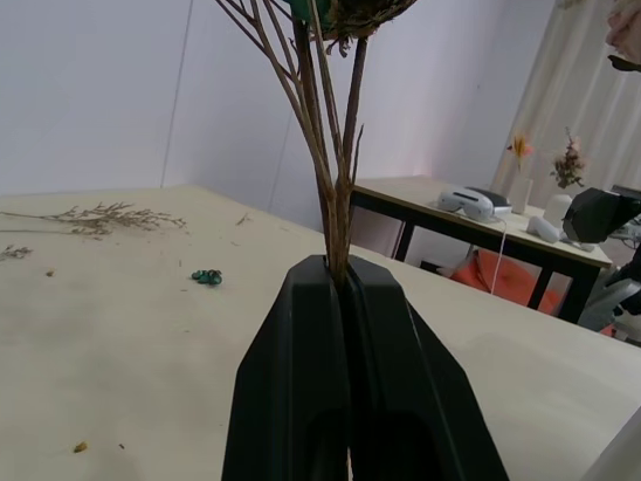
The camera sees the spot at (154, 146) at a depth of 0.793 m.
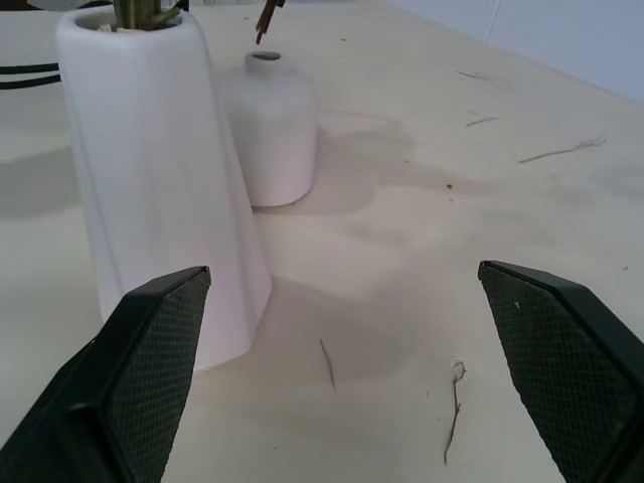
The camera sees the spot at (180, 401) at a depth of 0.081 m.
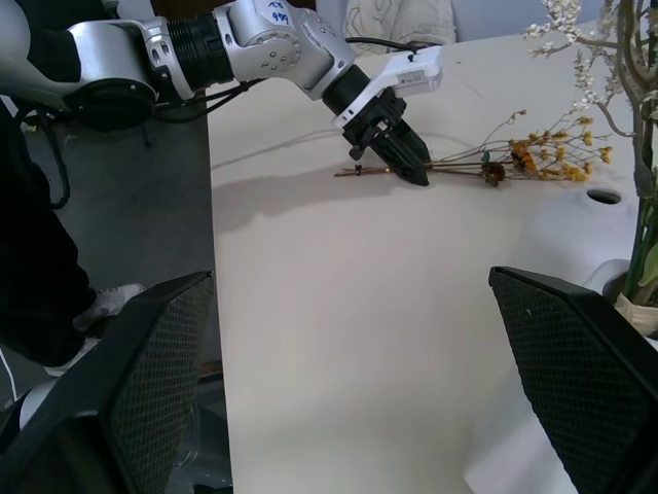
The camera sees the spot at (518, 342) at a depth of 0.090 m.
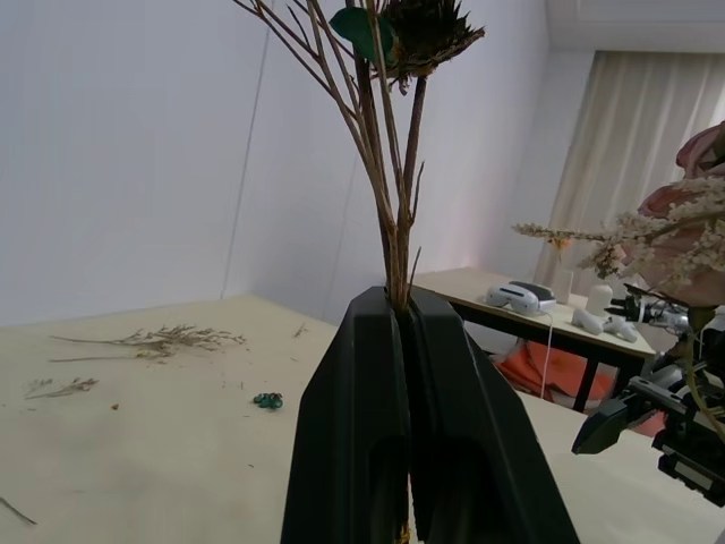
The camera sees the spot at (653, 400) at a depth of 0.273 m.
